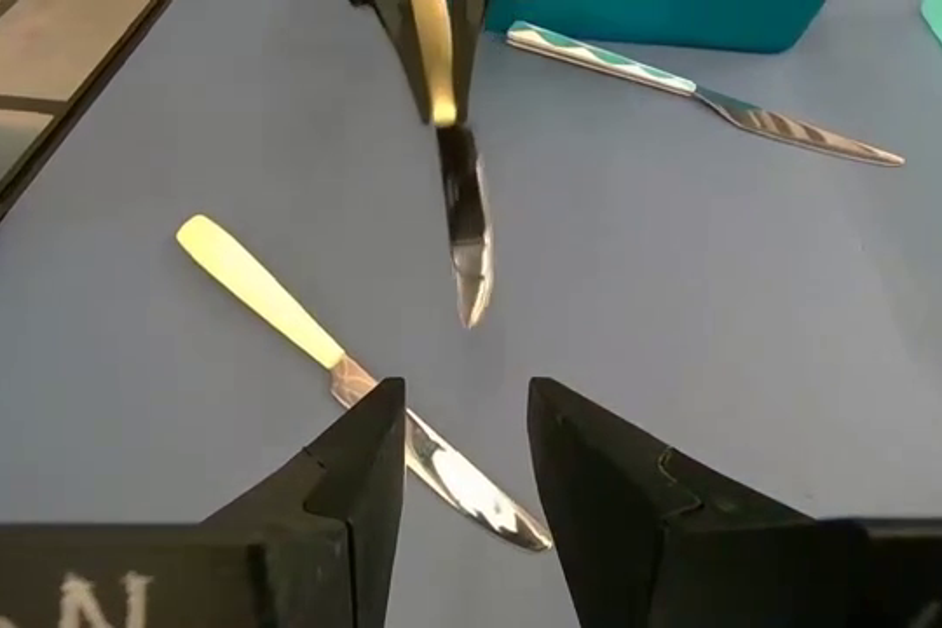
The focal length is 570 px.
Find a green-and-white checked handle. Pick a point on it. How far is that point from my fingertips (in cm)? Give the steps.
Where the fingertips would meet: pixel (480, 410), depth ≈ 10.9 cm
Green-and-white checked handle: pixel (527, 35), depth ≈ 35.9 cm
Ahead = object depth − fingertip depth = 35.9 − 10.9 = 25.0 cm
Right of the fingertips ≈ 5.4 cm
Down from the fingertips ≈ -19.3 cm
Total distance = √(ahead² + right² + down²) = √(25.0² + 5.4² + (-19.3)²) = 32.0 cm
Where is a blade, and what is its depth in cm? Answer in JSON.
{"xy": [749, 116], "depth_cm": 32.0}
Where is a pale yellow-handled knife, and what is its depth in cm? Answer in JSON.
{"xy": [442, 468], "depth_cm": 21.5}
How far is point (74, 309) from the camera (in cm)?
26.4
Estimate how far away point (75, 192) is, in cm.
30.9
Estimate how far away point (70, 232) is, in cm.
29.2
